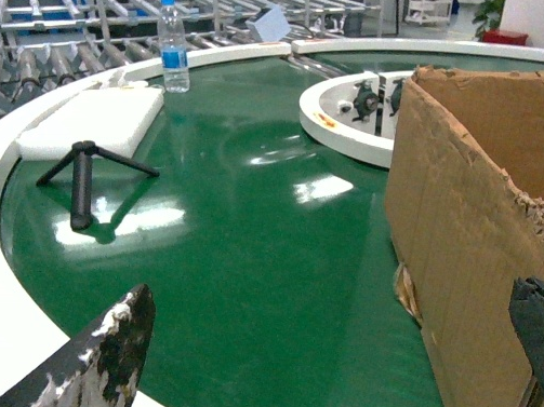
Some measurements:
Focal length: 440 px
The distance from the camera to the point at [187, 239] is 53 cm.
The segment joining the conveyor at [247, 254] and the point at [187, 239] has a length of 8 cm.
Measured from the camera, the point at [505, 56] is 145 cm away.
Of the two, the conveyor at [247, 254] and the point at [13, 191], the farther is the point at [13, 191].
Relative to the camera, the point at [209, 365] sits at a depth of 37 cm.
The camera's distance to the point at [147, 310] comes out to 10 cm.
